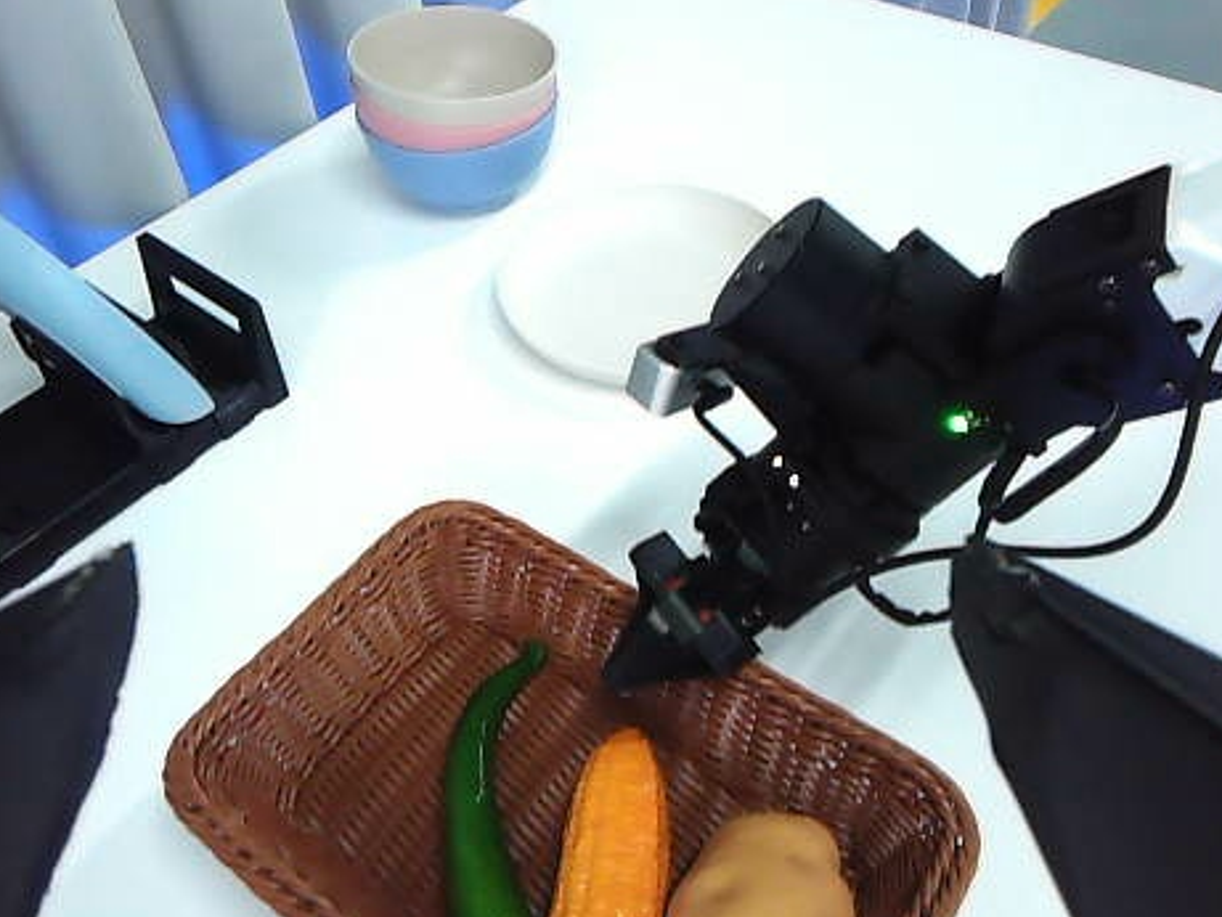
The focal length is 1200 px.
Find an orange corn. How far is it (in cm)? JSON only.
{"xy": [616, 860], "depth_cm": 47.3}
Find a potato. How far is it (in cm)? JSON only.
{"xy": [762, 905], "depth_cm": 44.1}
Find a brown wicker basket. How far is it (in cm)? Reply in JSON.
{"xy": [303, 775], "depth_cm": 56.1}
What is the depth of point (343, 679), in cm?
57.2
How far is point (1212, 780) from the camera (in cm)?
9.0
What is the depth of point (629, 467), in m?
0.708
